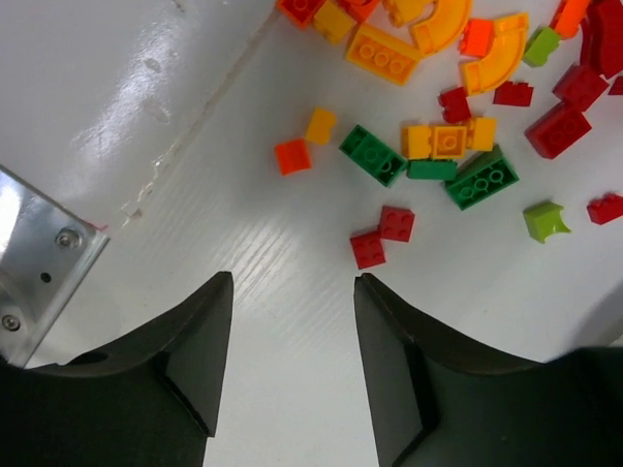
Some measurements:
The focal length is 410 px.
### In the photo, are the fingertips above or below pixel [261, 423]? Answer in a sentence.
In the photo, the fingertips are above pixel [261, 423].

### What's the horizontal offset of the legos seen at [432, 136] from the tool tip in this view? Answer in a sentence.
The side-to-side move that centers the gripper on the legos seen at [432, 136] is 70mm to the right.

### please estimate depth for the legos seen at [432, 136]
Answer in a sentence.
The distance from the camera to the legos seen at [432, 136] is 202mm.

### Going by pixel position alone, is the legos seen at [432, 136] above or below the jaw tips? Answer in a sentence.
The legos seen at [432, 136] appears above the jaw tips in the picture.

